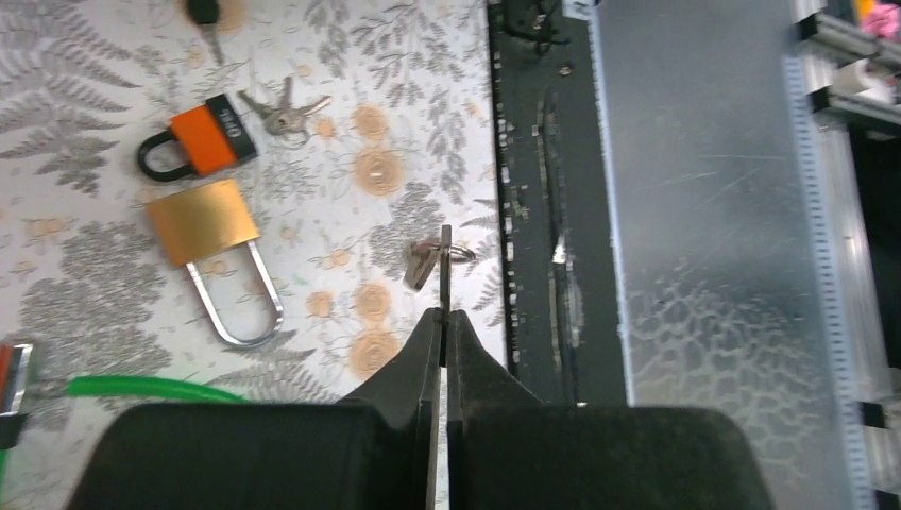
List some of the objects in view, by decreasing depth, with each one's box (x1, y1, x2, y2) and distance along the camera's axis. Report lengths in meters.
- silver key: [200, 24, 224, 66]; 0.335 m
- orange padlock: [137, 95, 257, 182]; 0.307 m
- brass padlock: [147, 178, 284, 348]; 0.298 m
- green cable: [66, 375, 246, 403]; 0.267 m

